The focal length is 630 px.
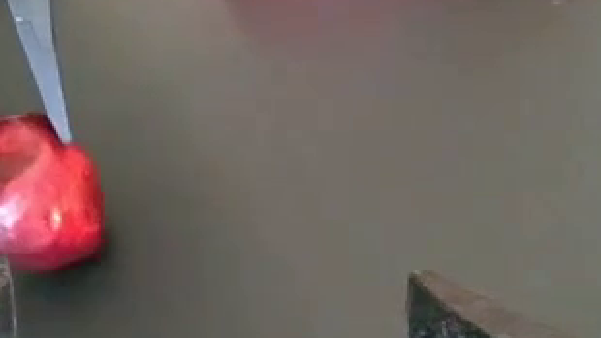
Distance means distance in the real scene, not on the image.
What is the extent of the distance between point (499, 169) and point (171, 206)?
0.14 metres

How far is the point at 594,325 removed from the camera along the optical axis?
9.55 inches

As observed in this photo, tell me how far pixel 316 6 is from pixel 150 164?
13.0 cm

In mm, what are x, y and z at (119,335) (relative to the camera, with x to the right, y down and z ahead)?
(-77, 71, 260)

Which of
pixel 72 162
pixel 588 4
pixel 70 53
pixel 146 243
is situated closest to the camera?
pixel 72 162

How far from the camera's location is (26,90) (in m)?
0.36

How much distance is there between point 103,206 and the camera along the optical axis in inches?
11.87

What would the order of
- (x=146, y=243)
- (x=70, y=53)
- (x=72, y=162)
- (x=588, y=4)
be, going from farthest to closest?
(x=70, y=53)
(x=588, y=4)
(x=146, y=243)
(x=72, y=162)

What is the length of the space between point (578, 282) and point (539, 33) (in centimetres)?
13.1

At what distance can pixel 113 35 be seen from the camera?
1.236 feet

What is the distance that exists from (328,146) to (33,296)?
0.506 ft

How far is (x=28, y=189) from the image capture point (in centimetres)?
23.8

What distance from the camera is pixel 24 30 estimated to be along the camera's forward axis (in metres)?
0.23

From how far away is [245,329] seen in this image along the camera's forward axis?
25.6 cm

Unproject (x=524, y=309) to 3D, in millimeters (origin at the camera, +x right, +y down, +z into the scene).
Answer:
(81, 52, 248)

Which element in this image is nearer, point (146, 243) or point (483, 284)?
point (483, 284)

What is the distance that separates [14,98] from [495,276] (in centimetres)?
27.7

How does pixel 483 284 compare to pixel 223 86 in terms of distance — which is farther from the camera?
pixel 223 86

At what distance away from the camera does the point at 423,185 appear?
286 mm

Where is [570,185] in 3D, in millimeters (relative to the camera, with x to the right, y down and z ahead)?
(107, 7, 277)

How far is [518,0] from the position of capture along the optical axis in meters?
0.34

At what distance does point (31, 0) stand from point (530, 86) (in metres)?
0.22

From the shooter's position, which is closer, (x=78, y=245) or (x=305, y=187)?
(x=78, y=245)
